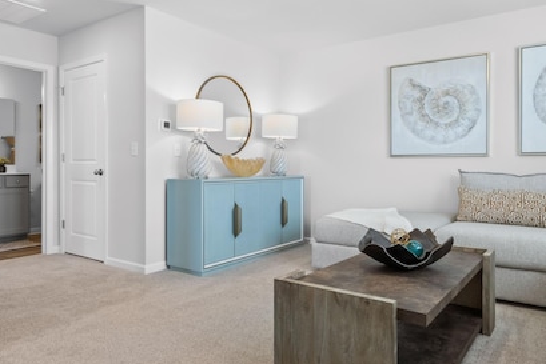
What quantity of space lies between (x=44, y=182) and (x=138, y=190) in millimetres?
1418

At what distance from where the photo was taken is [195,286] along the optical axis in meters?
3.06

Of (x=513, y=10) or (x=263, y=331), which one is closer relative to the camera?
(x=263, y=331)

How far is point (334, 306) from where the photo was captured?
144 cm

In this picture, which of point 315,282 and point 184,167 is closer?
point 315,282

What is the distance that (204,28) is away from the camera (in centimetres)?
389

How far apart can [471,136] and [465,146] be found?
10 cm

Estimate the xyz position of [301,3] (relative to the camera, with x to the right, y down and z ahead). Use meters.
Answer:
(0.24, -1.49, 3.21)

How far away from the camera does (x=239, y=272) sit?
340 centimetres

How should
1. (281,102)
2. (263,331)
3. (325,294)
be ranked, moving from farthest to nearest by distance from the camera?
(281,102), (263,331), (325,294)

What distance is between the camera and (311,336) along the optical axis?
1508 mm

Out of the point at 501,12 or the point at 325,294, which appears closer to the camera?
the point at 325,294

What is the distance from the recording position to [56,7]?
350 centimetres

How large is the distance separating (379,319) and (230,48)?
11.5ft

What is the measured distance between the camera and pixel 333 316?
4.74 ft

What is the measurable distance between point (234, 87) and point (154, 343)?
2.78m

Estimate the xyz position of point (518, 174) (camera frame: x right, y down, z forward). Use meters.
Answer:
(2.13, -0.07, 3.23)

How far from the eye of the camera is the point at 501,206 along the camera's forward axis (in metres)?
2.83

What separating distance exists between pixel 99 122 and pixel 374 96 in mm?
2727

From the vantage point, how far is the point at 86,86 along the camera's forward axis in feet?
13.2

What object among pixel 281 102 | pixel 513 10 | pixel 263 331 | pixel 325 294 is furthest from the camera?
pixel 281 102

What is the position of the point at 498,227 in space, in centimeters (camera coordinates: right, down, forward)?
(160, 32, 267)

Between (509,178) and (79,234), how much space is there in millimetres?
4036
